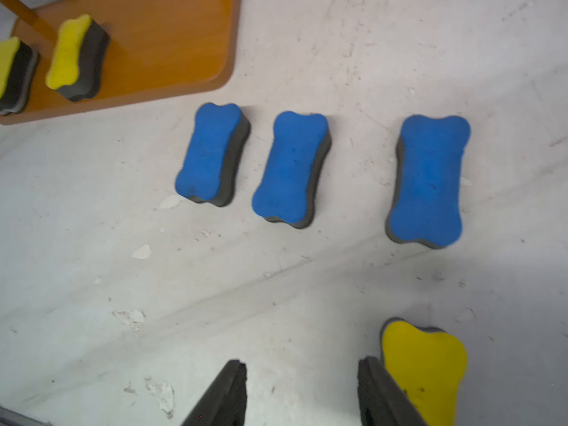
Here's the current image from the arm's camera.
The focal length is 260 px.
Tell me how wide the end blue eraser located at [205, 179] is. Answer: 3.7 cm
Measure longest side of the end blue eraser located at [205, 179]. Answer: 6.9 cm
